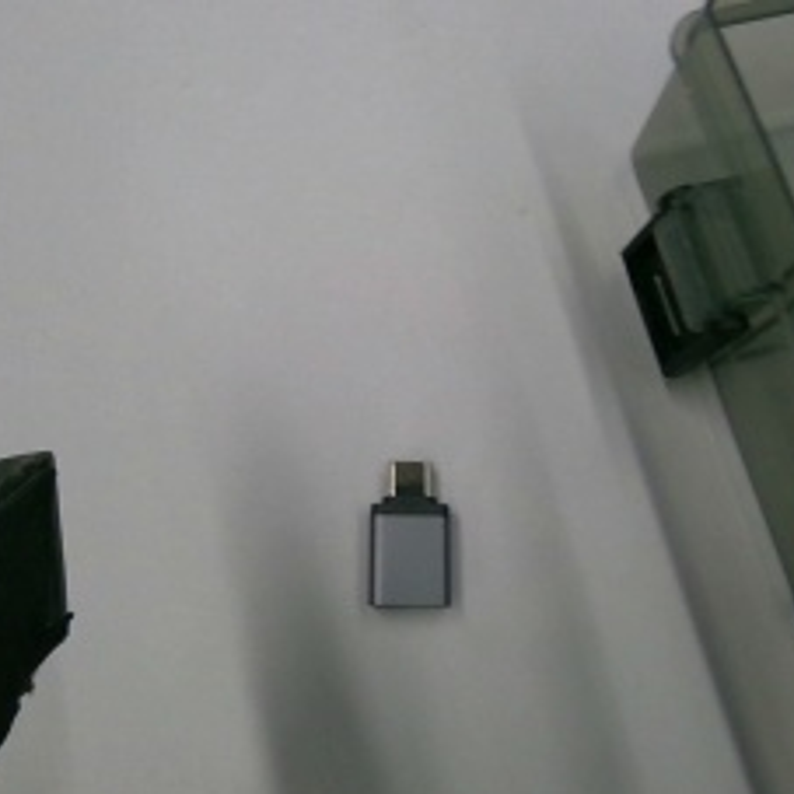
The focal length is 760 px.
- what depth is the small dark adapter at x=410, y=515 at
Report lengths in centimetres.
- 13.8 centimetres.
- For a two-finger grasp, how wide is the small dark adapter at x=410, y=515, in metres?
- 0.014 metres.
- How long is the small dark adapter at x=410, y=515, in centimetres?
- 2.6 centimetres.
